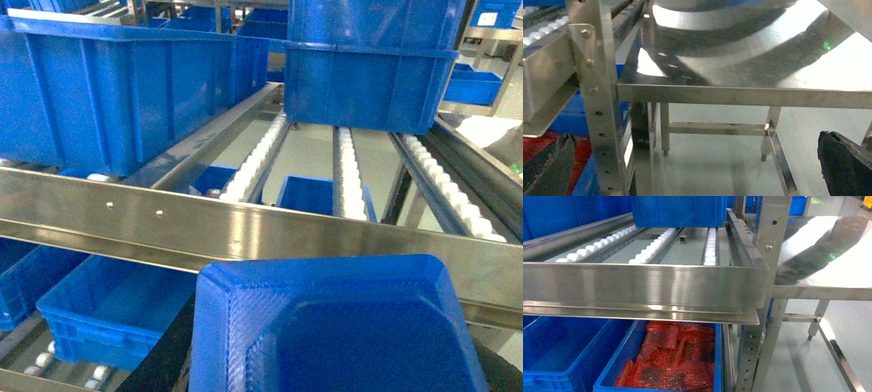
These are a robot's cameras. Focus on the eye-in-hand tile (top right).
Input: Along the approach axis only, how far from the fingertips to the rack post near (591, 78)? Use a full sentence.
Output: Along the tool axis, the rack post near (591, 78) sits beyond the tool tip by 33.0 centimetres.
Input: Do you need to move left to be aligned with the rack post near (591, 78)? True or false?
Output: true
